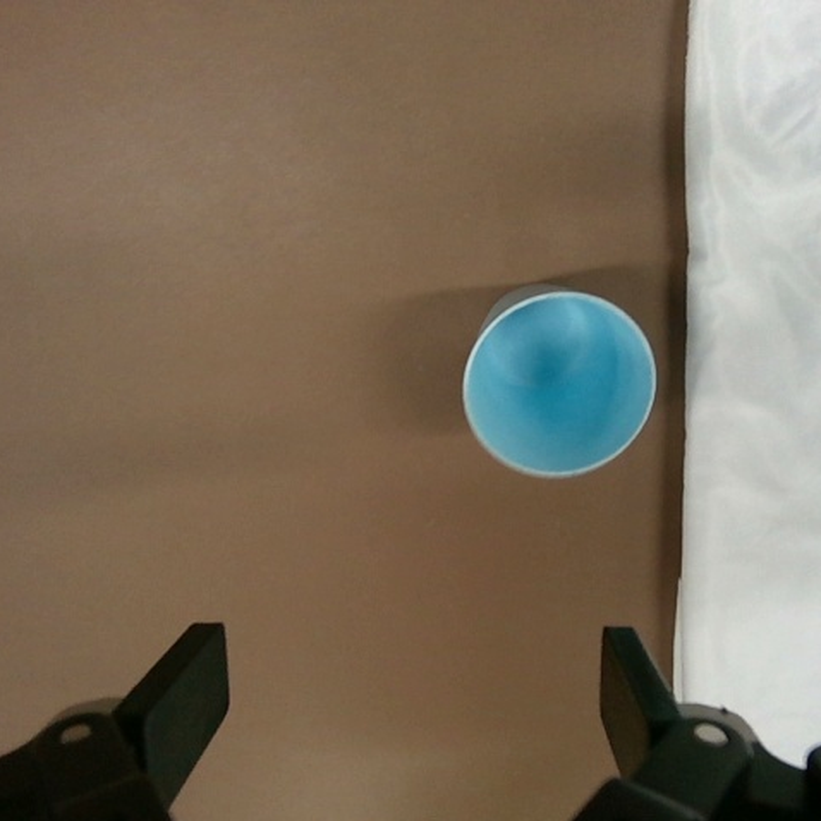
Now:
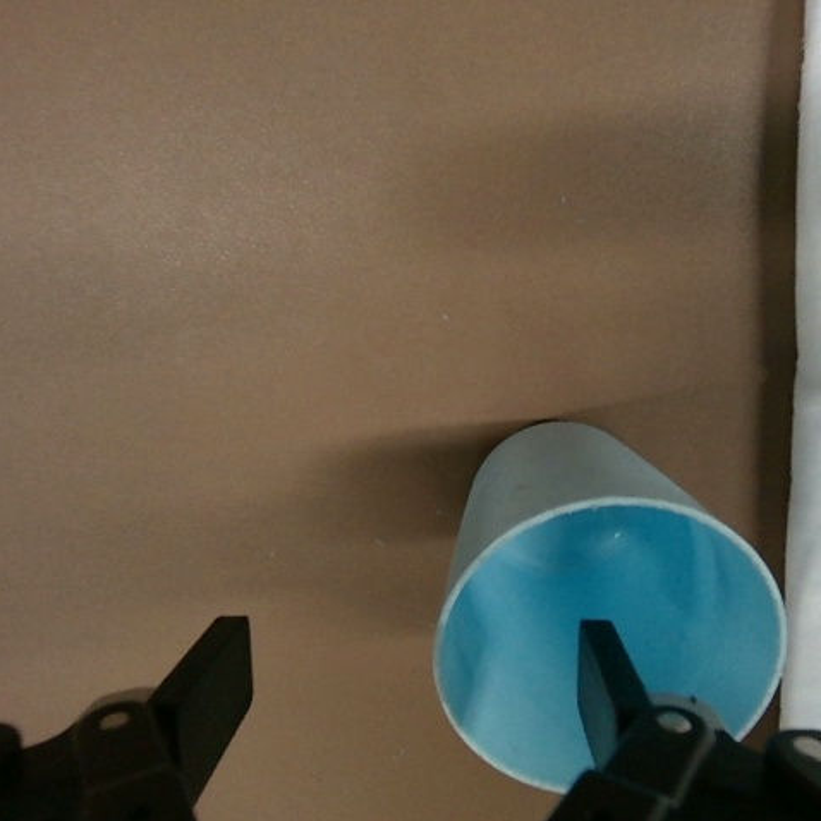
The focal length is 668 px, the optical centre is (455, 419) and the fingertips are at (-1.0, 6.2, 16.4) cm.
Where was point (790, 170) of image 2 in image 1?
[681, 122]
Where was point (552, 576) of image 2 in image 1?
[533, 390]
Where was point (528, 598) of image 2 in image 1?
[519, 406]
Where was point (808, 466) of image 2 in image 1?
[695, 312]
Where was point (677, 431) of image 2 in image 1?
[615, 292]
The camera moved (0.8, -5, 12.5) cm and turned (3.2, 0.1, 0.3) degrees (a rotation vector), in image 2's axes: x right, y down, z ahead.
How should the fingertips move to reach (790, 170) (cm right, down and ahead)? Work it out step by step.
In image 1: (681, 122)
Lens distortion: small
Without the rotation = (681, 122) rotated by (-3.2, -0.1, -0.3) degrees = (673, 165)
Disparity in x = 673 - 790 = -117 px
Pixels from centre = 673 - 455 = 218 px
Depth = (focal length * move right - pixels from centre * move ahead) / disparity = (668 * 0.8 - 218 * 12.5) / (-117) = (534.4 - 2725) / (-117) = -2190.6 / (-117) = 18.7 cm
Right of the camera = (x - centre x) * depth / focal length = (790 - 455) * 18.7 / 668 = 9.4 cm
Down from the camera = (y - centre y) * depth / focal length = (170 - 419) * 18.7 / 668 = -7.0 cm
From the fingertips = (right, down, depth) - fingertips = (9.4, -7.0, 18.7) - (-1.0, 6.2, 16.4) = (10.4, -13.2, 2.3) cm
Would closing now pinch that exact spot? no
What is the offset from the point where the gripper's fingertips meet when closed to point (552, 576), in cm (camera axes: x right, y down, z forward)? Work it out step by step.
In image 1: (533, 390)
Lens distortion: small
Without the rotation = (533, 390) rotated by (-3.2, -0.1, -0.3) degrees = (532, 427)
Disparity in y = 427 - 576 = -149 px
Pixels from centre = 427 - 419 = 8 px
Depth = (focal length * move down - pixels from centre * move ahead) / disparity = (668 * (-5) - 8 * 12.5) / (-149) = (-3340 - 100) / (-149) = -3440 / (-149) = 23.1 cm
Right of the camera = (x - centre x) * depth / focal length = (552 - 455) * 23.1 / 668 = 3.4 cm
Down from the camera = (y - centre y) * depth / focal length = (576 - 419) * 23.1 / 668 = 5.4 cm
From the fingertips = (right, down, depth) - fingertips = (3.4, 5.4, 23.1) - (-1.0, 6.2, 16.4) = (4.4, -0.8, 6.7) cm
Would closing now pinch that exact spot? no
